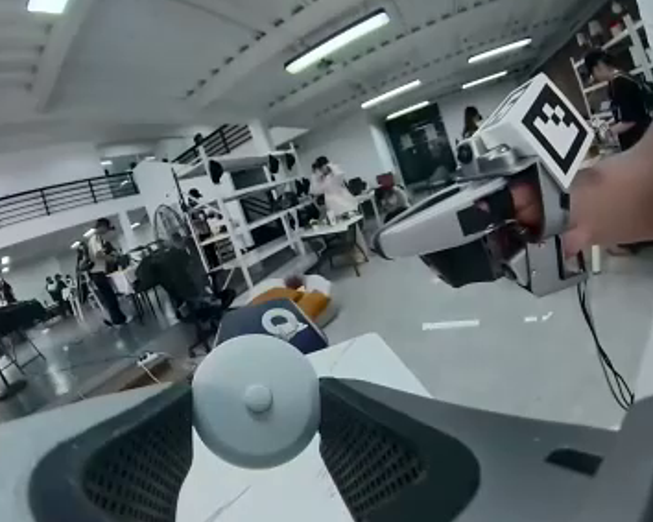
Judging from the image, how far is the tape measure at pixel (259,401) from point (495,183)?
22.1cm
The tape measure at pixel (259,401) — depth?
9.1cm
Using depth, how far is point (128,384) from point (415,331)?
233.5cm
Would you say point (495,183) or point (415,331) is farther from the camera?
point (415,331)
point (495,231) further from lens than point (128,384)
True or false?
false
Is distance camera to point (410,124) smaller than 200cm? True or false?
false
Point (340,229) is how far from the camera?
338.1cm
Tell me the distance from the viewpoint to point (384,415).
7.3cm
